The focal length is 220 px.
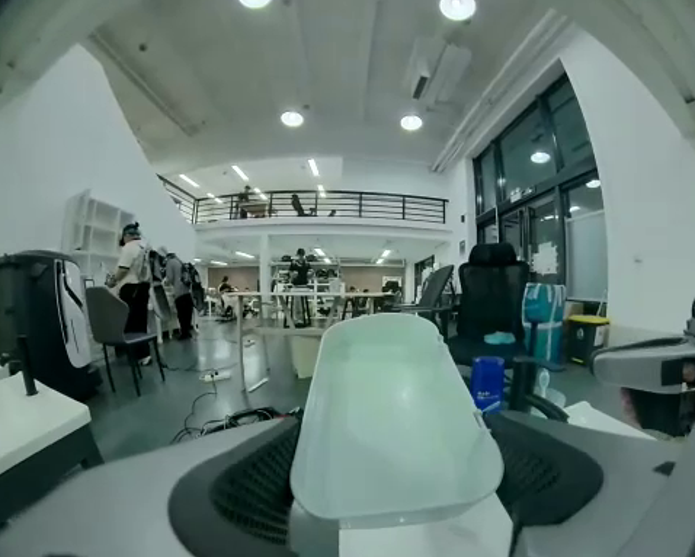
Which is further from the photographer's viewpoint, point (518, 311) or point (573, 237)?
point (573, 237)

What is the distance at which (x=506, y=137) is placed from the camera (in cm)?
371.7

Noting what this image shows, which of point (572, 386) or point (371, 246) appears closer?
point (572, 386)

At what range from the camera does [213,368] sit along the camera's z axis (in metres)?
1.919

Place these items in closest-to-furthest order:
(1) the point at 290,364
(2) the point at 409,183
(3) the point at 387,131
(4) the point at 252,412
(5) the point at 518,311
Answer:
(4) the point at 252,412 < (5) the point at 518,311 < (1) the point at 290,364 < (3) the point at 387,131 < (2) the point at 409,183

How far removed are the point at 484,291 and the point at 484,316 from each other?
18.1 cm

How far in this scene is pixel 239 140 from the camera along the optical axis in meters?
5.472

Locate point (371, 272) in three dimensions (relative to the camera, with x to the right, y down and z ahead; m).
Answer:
(0.776, -0.199, 7.191)

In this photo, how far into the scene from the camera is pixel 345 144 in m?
5.767

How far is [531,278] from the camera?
301.2cm

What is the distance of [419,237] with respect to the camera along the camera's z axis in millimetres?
5672

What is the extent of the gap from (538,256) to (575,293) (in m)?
0.967

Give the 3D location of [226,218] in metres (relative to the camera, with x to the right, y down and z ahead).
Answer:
(-3.394, -1.700, 5.942)

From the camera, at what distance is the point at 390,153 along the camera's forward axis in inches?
233.98

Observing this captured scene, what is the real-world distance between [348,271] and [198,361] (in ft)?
18.000

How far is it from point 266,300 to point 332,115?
4868 mm

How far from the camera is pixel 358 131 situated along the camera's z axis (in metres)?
5.359
